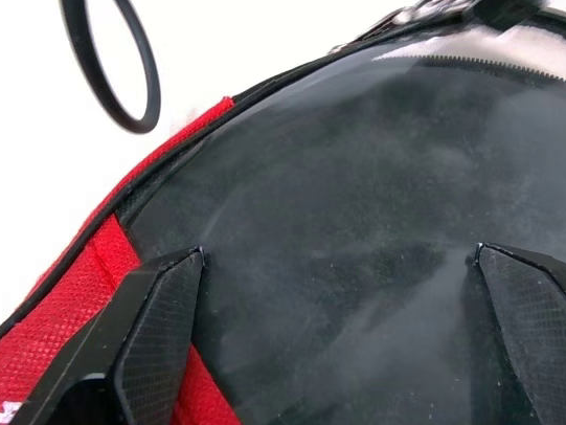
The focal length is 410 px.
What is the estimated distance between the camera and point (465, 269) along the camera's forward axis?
10.1 centimetres

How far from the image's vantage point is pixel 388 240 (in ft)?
0.352

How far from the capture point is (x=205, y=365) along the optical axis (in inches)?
3.59

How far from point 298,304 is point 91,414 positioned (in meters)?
0.053

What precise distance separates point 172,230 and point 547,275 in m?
0.088

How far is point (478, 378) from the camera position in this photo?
8.7 cm

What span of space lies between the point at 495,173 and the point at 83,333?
4.27 inches

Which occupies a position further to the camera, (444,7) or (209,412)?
(444,7)

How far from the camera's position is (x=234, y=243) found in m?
0.110

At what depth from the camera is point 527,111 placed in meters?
0.121

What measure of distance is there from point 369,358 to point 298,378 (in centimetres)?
1.7

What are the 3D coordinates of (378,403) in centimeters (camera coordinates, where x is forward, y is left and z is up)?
(8.6, -2.1, -4.1)

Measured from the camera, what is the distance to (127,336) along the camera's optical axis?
2.55 inches

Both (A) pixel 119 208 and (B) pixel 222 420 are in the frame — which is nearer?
(B) pixel 222 420

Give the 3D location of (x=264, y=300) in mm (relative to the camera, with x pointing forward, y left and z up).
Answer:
(101, 5, -22)

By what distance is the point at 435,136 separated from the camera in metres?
0.121

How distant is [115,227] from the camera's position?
0.356ft

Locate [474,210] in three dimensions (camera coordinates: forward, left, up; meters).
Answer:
(0.109, -0.052, 0.000)

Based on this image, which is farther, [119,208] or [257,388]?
[119,208]

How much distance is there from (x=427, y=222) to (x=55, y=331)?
0.311ft
